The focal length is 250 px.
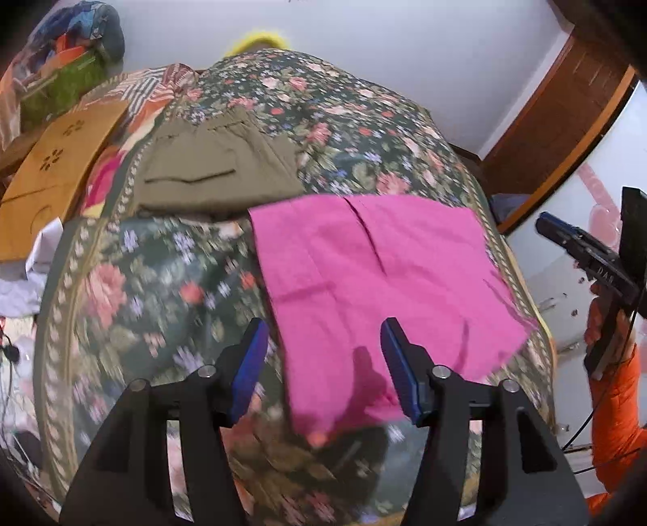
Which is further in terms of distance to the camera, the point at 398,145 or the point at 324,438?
the point at 398,145

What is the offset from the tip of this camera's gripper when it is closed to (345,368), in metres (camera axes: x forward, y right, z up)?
(0.020, 0.013, -0.035)

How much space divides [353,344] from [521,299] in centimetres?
41.7

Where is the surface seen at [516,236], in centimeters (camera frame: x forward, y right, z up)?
(116.7, 115.3, 14.3)

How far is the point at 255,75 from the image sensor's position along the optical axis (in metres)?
0.471

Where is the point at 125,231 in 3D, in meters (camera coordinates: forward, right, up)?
(0.194, -0.206, 0.030)

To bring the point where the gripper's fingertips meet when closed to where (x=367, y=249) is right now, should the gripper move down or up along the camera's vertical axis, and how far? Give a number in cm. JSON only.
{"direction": "up", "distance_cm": 4.5}

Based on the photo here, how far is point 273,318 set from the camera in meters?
0.209

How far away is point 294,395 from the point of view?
0.453 ft

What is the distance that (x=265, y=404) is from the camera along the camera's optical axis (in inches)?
6.28

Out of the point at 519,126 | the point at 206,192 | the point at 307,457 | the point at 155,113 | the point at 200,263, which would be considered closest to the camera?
the point at 307,457

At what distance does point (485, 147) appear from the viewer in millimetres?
1854

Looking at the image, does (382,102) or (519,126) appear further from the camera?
(519,126)

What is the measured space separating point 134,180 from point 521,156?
242.5cm

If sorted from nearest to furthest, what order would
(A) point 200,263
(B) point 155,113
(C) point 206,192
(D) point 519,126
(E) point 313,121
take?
1. (A) point 200,263
2. (C) point 206,192
3. (E) point 313,121
4. (B) point 155,113
5. (D) point 519,126

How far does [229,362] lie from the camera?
0.079m

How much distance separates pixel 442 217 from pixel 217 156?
303 mm

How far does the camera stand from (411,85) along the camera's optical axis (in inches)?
52.61

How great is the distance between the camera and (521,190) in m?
1.554

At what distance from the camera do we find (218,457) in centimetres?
4.1

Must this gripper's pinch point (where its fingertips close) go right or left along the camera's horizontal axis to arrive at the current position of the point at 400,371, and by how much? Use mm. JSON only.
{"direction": "right", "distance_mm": 29}

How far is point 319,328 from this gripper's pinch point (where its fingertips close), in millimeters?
37

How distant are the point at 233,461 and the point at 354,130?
0.460 metres

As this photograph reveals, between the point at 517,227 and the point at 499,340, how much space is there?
55.88 inches

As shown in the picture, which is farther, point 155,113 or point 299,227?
point 155,113

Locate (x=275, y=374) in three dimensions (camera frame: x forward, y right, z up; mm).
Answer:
(176, -39, -88)

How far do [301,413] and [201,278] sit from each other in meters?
0.144
